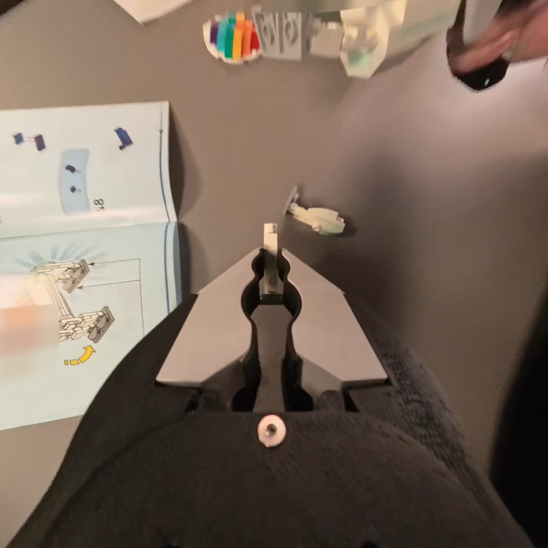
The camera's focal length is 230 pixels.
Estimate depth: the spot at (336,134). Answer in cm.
about 21.6 cm
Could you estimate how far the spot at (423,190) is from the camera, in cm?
about 20.7 cm
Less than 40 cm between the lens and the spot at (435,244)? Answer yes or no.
yes
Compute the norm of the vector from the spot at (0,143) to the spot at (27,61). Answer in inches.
about 4.1 in
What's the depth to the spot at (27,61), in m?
about 0.209 m
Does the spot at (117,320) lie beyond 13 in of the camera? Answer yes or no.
no
